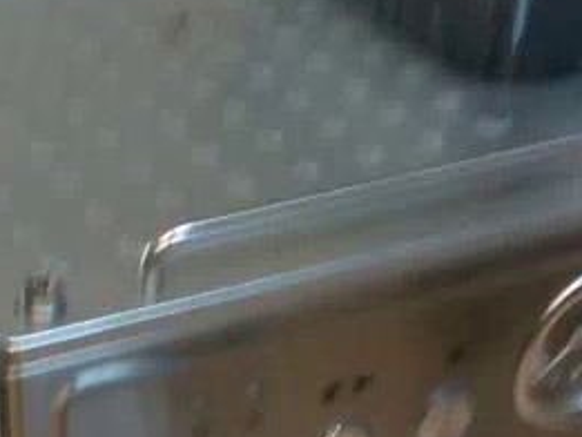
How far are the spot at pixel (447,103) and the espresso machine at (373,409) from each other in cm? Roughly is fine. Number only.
9

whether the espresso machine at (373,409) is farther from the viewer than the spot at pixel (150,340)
yes

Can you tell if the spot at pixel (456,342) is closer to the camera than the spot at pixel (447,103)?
yes

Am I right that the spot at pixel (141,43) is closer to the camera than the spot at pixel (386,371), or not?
no

